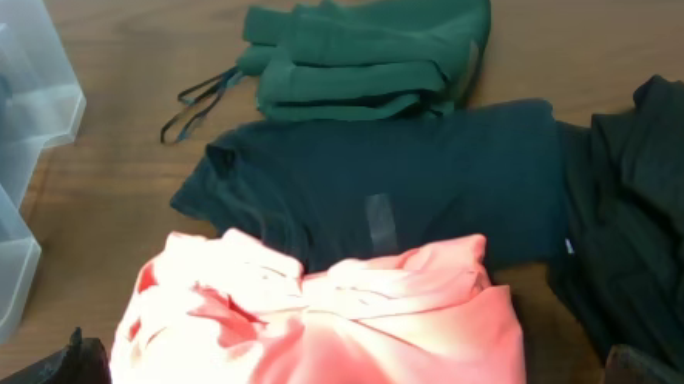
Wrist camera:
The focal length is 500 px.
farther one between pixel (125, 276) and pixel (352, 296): pixel (125, 276)
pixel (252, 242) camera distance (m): 0.24
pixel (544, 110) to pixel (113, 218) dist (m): 0.27
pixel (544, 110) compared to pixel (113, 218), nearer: pixel (544, 110)
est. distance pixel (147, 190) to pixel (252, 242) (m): 0.13
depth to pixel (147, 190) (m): 0.33
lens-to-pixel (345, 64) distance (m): 0.30
